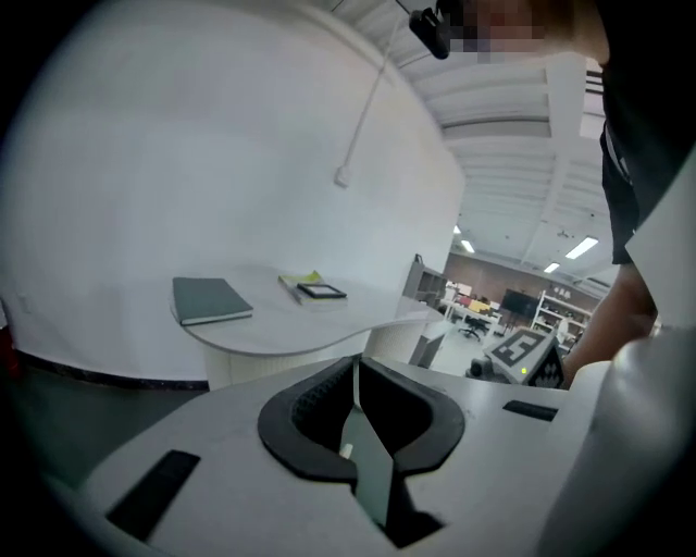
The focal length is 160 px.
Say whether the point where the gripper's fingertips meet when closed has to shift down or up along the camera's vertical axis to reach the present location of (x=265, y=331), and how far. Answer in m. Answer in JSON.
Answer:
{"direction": "down", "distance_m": 0.063}

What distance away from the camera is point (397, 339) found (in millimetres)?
847

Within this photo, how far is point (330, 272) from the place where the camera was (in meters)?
1.025

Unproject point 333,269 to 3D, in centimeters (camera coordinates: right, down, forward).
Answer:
(-11.7, -5.2, 103.4)

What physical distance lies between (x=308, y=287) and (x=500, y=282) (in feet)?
21.012

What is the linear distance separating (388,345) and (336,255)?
2.028 feet

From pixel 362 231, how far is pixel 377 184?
354 mm

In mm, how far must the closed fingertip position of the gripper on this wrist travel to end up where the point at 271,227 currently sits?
795

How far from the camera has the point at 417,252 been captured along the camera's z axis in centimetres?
161.1

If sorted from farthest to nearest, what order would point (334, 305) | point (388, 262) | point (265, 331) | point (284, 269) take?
point (388, 262), point (284, 269), point (334, 305), point (265, 331)

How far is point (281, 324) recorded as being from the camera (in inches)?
14.32

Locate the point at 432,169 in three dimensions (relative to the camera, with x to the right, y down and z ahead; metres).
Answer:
(0.817, -1.104, 1.400)

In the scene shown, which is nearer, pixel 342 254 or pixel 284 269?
pixel 284 269

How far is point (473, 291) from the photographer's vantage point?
499.5 centimetres

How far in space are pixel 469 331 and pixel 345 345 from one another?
13.608 feet

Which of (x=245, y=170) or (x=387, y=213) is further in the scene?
(x=387, y=213)

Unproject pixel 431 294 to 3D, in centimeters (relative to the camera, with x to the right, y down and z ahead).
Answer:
(101.8, 21.7, 198.7)

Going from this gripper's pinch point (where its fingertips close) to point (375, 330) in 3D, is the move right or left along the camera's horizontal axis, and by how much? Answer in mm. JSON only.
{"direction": "right", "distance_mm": 129}

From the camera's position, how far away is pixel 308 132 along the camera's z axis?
0.675m

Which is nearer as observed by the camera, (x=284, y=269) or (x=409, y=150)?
(x=284, y=269)

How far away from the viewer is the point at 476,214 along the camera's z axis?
2.927 m

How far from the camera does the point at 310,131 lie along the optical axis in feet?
2.229

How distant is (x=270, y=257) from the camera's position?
771mm

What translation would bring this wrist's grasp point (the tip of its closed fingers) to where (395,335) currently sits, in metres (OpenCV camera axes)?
(0.226, 0.260, 0.732)

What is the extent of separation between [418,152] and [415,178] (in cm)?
25.2

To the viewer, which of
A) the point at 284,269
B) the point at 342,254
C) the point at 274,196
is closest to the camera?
the point at 274,196

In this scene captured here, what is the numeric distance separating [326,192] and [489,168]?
2.358 meters
